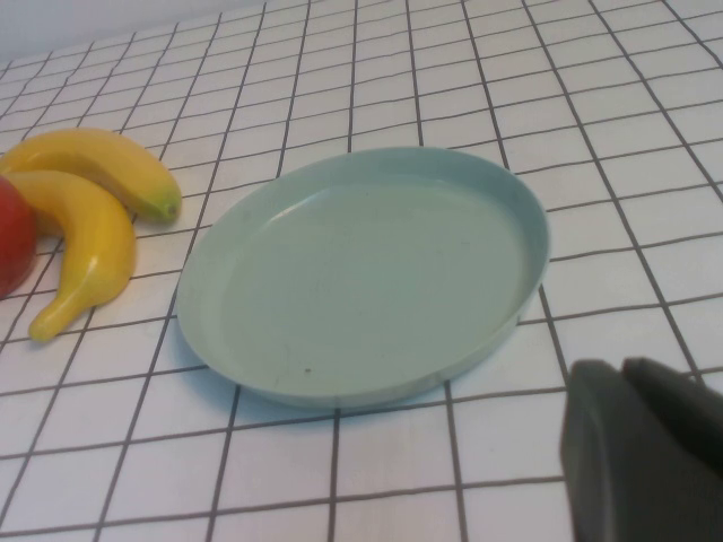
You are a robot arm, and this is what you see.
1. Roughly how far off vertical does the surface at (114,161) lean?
approx. 78 degrees
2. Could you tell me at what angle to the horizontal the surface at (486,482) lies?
approx. 0 degrees
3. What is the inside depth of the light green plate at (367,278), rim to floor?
approx. 0.6 inches
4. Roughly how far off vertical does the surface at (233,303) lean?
approx. 89 degrees
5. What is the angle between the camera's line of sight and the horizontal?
approx. 39 degrees
